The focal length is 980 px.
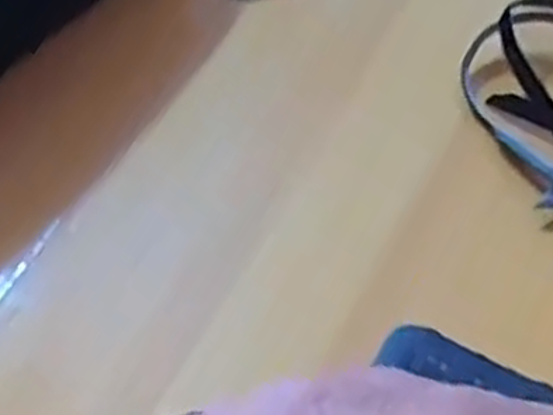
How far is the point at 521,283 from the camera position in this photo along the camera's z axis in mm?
536

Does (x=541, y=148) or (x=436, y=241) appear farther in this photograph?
(x=436, y=241)

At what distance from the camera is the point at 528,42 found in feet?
1.478

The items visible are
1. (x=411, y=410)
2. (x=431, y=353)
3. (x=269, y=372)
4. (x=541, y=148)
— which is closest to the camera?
(x=411, y=410)

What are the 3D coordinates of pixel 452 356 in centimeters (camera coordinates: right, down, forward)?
(6.6, 5.6, 36.8)

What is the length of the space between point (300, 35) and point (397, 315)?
16.0 cm

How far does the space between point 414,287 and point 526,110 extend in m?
0.145

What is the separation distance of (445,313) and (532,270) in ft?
0.174

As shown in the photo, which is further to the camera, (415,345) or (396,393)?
(415,345)

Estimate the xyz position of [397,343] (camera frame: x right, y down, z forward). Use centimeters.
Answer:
(4.6, 5.2, 37.0)

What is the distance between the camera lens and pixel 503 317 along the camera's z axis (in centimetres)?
53.9

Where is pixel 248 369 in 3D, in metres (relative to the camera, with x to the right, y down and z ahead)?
(-0.014, 0.083, 0.505)

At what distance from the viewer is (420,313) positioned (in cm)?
53.5

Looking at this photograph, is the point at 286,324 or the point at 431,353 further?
the point at 286,324

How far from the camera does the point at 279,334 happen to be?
0.513m

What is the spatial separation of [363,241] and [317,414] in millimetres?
259

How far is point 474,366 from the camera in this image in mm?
366

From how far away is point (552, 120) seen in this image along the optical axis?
41.8 cm

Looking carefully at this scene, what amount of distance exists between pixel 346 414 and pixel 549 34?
244 millimetres

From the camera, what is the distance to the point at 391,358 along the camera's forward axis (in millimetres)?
369

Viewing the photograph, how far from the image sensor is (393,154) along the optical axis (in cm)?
52.8

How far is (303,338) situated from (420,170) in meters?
0.112

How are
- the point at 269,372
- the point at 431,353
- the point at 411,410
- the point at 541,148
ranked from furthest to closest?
the point at 269,372 > the point at 541,148 > the point at 431,353 > the point at 411,410
